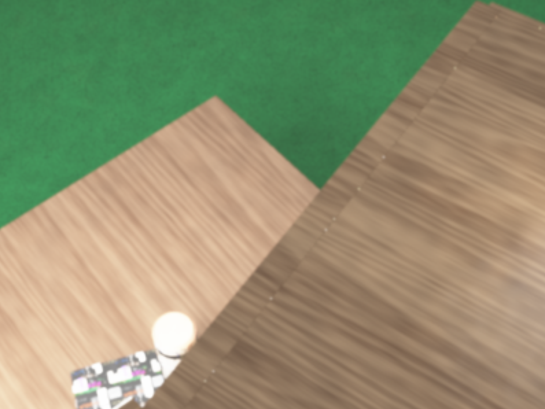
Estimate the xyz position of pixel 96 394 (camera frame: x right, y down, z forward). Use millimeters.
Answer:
(-229, 247, 1000)

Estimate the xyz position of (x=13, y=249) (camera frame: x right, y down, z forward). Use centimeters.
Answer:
(-38.9, 6.7, 116.1)

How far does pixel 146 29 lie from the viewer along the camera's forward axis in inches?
98.51

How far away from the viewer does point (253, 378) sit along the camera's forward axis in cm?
31.3

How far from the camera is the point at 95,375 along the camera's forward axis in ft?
3.333

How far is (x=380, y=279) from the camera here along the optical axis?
1.119 feet

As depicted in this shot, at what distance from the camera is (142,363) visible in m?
1.028

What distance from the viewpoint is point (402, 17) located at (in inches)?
99.56

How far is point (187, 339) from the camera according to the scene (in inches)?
36.54

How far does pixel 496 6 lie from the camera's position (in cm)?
44.1

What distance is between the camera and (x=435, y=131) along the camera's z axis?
15.35 inches

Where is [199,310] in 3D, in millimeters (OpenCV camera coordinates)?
(-103, 150, 1102)
